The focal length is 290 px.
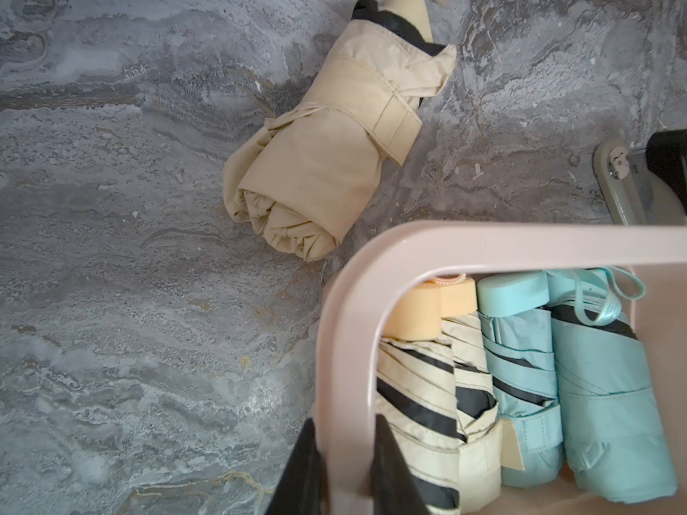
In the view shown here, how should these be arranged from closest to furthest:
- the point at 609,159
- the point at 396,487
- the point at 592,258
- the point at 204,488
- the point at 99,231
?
the point at 396,487
the point at 592,258
the point at 99,231
the point at 204,488
the point at 609,159

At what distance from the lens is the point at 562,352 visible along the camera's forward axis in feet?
0.715

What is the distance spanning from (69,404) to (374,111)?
24.6 centimetres

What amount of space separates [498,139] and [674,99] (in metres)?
0.213

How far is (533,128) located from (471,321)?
168mm

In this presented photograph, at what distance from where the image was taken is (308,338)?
21.0 cm

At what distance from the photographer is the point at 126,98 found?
0.178 meters

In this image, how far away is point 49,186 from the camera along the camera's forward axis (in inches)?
6.71

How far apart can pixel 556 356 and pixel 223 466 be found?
0.259m

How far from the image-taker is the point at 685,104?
292 mm

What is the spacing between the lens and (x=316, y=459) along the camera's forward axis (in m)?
0.071

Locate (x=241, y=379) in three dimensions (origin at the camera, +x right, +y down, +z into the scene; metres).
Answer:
(-0.071, 0.080, 0.201)

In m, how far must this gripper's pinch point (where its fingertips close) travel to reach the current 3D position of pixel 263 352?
0.124

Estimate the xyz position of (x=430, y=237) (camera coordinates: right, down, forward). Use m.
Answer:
(0.022, -0.005, 0.072)

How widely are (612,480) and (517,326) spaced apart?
0.114 metres

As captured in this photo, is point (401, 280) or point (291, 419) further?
point (291, 419)

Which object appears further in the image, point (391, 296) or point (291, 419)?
point (291, 419)

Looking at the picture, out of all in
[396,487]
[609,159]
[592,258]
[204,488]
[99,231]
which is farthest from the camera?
[609,159]

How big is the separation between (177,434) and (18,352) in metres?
0.103

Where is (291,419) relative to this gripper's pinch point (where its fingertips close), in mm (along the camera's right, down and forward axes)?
(-39, 59, 116)

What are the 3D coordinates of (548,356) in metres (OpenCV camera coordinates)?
(0.157, 0.071, 0.218)

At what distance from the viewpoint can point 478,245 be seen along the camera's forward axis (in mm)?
76

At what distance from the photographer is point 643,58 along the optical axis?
0.276m

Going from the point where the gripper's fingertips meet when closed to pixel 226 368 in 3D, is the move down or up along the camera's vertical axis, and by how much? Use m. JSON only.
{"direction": "down", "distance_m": 0.020}

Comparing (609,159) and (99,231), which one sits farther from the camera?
(609,159)

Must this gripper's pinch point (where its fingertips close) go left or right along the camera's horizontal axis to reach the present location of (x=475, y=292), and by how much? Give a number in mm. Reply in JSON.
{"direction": "right", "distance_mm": 104}

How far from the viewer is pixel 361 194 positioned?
165 mm
